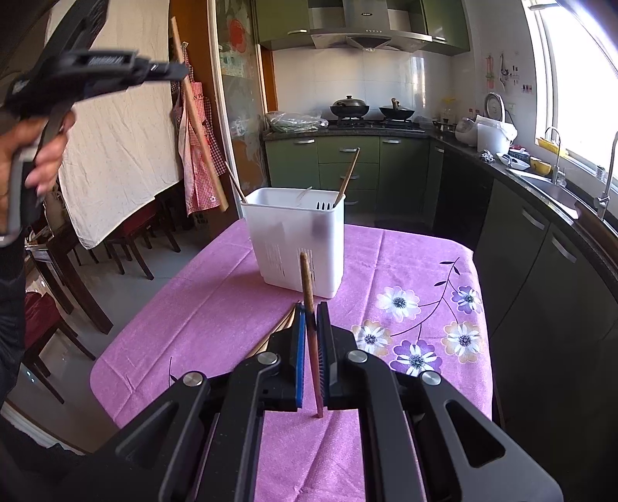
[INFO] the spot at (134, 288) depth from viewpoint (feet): 5
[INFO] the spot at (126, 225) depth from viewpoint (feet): 5
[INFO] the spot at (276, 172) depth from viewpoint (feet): 6
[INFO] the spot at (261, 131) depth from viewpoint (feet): 5
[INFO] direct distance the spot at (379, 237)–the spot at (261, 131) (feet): 5
